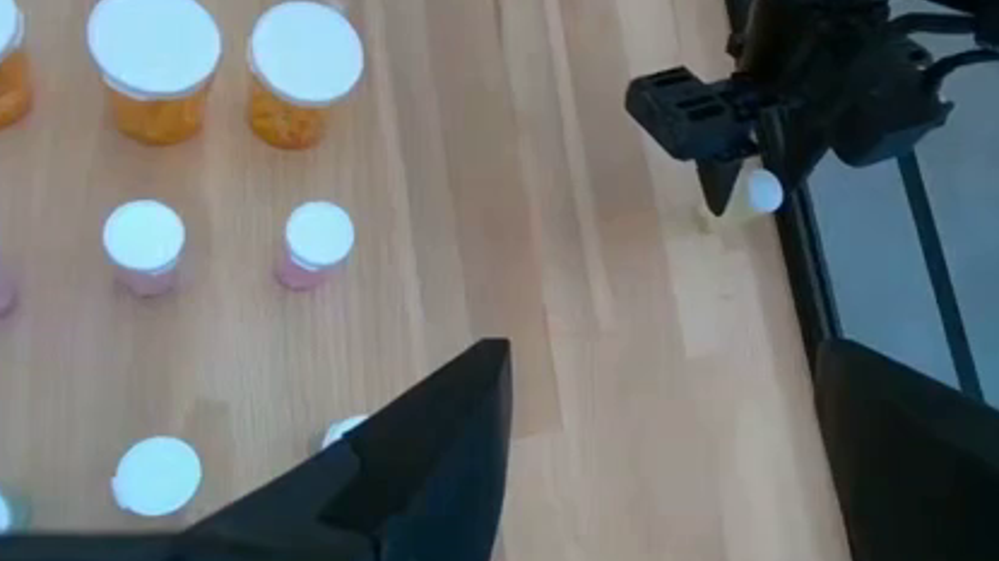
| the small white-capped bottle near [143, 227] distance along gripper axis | 0.172 m |
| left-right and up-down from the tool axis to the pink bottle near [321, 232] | left: 0.113 m, then down: 0.045 m |
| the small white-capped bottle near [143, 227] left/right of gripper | left |
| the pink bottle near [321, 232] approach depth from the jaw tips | 0.198 m |
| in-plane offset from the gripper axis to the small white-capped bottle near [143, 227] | left: 0.169 m, then down: 0.035 m |
